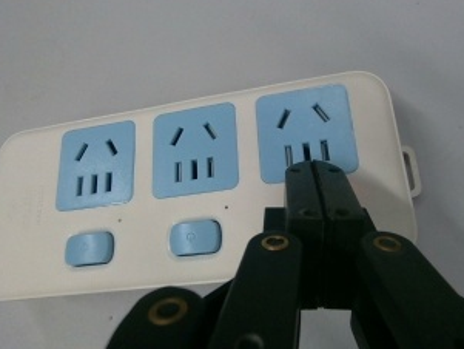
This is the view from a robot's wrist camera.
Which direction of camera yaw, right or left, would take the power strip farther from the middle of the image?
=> Right
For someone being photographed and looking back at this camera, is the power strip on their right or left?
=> Right
